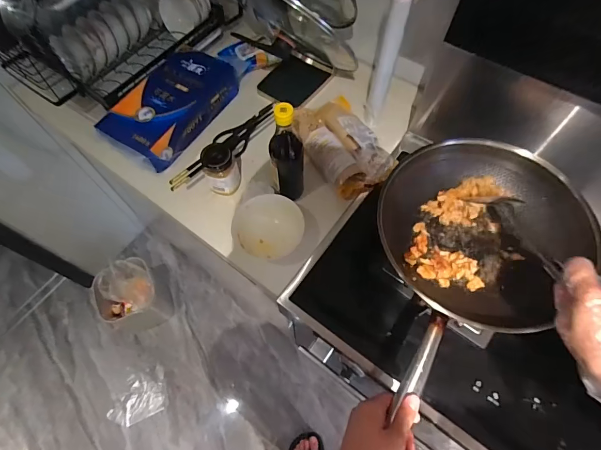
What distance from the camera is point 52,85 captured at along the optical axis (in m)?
0.714

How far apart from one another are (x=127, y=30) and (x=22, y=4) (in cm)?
33.7

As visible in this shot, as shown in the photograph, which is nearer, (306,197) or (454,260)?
(454,260)

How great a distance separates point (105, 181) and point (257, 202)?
97.9 centimetres

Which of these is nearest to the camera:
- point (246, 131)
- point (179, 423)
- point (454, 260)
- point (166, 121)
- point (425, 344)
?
point (425, 344)

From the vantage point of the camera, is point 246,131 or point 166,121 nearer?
point 166,121

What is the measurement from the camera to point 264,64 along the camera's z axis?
92.0 centimetres

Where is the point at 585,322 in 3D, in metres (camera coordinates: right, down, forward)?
(0.286, 0.098, 0.373)

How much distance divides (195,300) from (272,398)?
49.9 centimetres

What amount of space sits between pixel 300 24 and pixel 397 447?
0.813m

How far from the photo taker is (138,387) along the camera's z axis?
1384 millimetres

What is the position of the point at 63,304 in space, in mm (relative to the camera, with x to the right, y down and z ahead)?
(-1021, 342, 1457)

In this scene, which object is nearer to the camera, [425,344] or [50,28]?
[425,344]

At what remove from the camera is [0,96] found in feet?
3.306

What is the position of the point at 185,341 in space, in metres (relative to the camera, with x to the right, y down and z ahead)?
(-0.477, 0.482, 1.432)

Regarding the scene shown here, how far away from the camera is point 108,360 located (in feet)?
4.530

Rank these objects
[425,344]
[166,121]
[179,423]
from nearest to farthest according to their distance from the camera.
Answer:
[425,344] → [166,121] → [179,423]

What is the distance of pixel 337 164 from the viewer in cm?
73.4

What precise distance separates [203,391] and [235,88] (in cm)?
113.8

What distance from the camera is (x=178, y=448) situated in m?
1.315

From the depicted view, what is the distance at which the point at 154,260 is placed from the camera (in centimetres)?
157.5

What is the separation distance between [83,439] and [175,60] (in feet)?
4.660

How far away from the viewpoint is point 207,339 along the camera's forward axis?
56.29 inches
